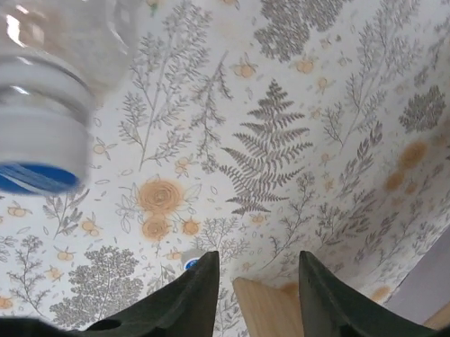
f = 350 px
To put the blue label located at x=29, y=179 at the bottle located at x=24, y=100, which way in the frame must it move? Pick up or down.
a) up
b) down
a) up
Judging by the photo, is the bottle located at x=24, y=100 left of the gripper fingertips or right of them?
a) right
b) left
b) left
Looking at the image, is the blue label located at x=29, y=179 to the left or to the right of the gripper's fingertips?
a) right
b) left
b) left
